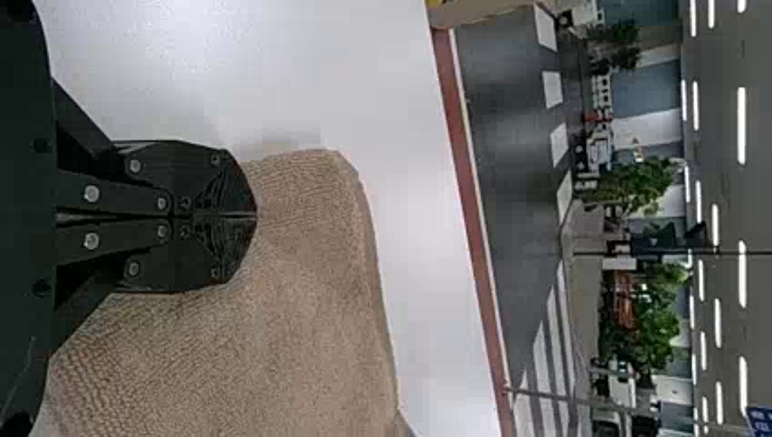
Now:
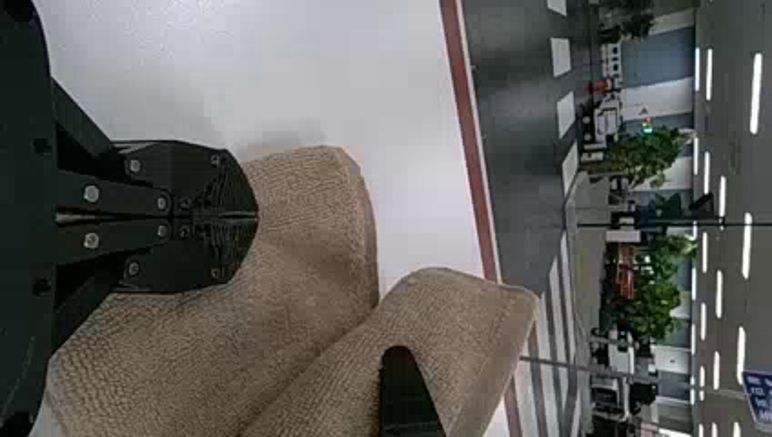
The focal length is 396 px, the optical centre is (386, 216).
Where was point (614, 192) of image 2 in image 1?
[609, 219]
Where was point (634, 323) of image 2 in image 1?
[634, 353]
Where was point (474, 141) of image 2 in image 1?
[469, 171]
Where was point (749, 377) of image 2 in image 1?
[753, 412]
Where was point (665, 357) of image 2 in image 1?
[667, 388]
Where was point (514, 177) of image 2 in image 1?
[509, 206]
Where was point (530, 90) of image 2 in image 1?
[524, 120]
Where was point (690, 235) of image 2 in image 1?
[686, 263]
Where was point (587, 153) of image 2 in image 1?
[580, 182]
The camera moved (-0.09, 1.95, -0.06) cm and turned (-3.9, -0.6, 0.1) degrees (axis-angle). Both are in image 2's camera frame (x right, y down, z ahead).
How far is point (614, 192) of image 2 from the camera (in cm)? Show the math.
In image 1: (609, 219)
Lens distortion: small
Without the rotation = (609, 219) rotated by (3.9, 0.6, -0.1) degrees = (615, 192)
Disparity in x = 615 − 614 = 1 px, too small to triangulate
Depth by eye ≈ 922.1 cm
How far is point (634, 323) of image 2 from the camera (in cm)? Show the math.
In image 1: (634, 353)
Lens distortion: small
Without the rotation = (634, 353) rotated by (3.9, 0.6, -0.1) degrees = (635, 324)
Disparity in x = 635 − 634 = 1 px, too small to triangulate
Depth by eye ≈ 887.9 cm
